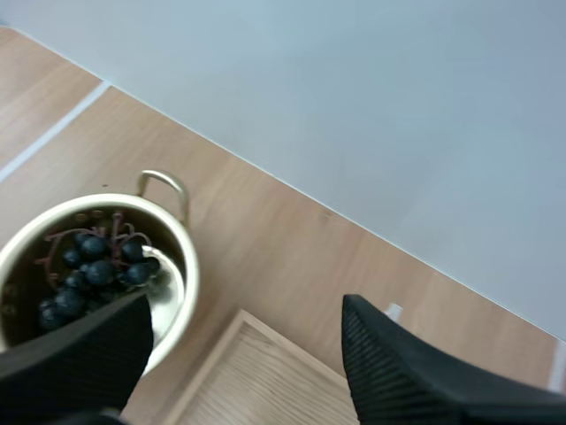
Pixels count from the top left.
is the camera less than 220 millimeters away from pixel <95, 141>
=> no
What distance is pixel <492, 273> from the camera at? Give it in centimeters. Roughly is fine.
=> Looks like 32 centimeters.
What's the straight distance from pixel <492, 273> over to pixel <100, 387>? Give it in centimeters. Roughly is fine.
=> Just about 34 centimeters.
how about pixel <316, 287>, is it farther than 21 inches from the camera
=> no
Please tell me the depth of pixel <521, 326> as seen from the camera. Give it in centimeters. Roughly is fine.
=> Close to 35 centimeters.
